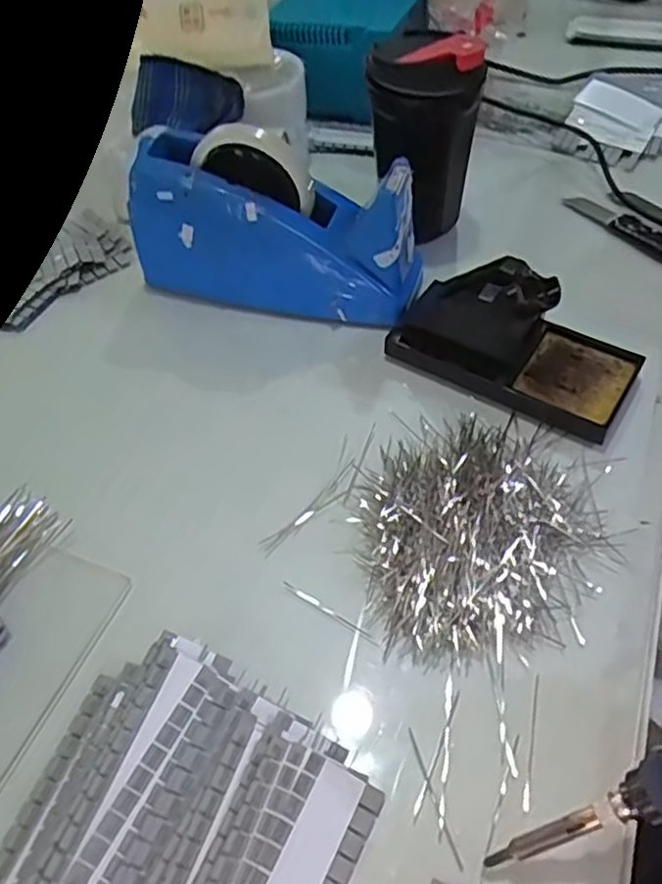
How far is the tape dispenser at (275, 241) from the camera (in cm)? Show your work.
Endpoints: (129, 216), (421, 256)
Actual size ≈ 21.4 cm
Size in the image = sqrt((421 - 129)^2 + (256 - 216)^2) = 295 px
Focal length ≈ 700 px
Distance from the camera = focal length * actual size / size in the image = 700 * 21.4 / 295 = 50.8 cm
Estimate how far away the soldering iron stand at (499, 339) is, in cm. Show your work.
Endpoints: (416, 299), (630, 389)
Actual size ≈ 15.3 cm
Size in the image = sqrt((630 - 416)^2 + (389 - 299)^2) = 232 px
Distance from the camera = focal length * actual size / size in the image = 700 * 15.3 / 232 = 46.2 cm
